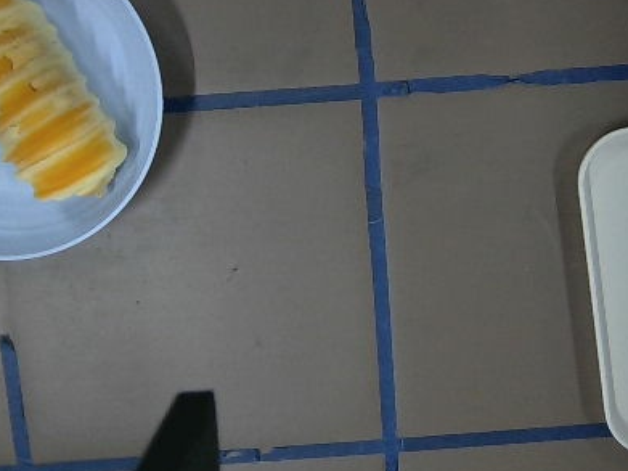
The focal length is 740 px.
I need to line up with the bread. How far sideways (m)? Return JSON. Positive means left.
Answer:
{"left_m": 0.229}
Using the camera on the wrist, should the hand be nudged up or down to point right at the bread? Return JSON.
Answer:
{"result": "up"}
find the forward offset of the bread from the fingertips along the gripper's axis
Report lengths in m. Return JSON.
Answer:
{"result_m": 0.270}
